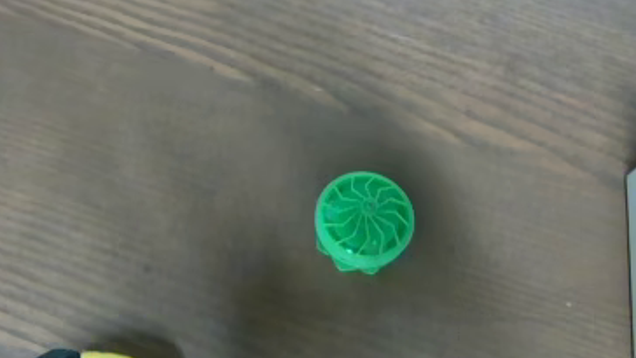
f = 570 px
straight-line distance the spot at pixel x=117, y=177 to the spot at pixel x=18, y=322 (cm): 9
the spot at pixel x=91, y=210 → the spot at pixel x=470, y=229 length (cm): 21
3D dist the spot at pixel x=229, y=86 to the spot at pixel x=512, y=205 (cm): 18
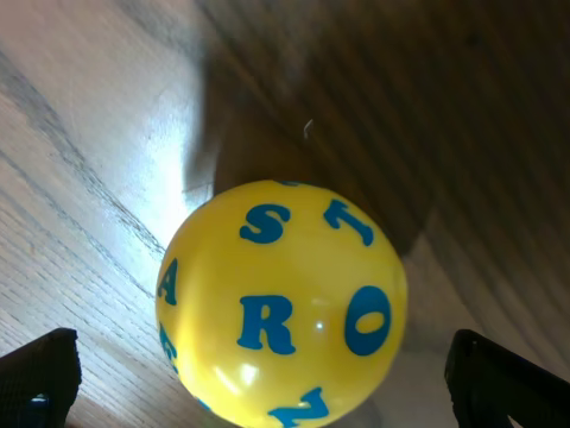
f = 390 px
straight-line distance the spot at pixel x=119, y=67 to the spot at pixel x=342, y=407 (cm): 11
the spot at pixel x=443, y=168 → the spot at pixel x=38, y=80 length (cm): 13
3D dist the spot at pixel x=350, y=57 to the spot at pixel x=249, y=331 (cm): 8
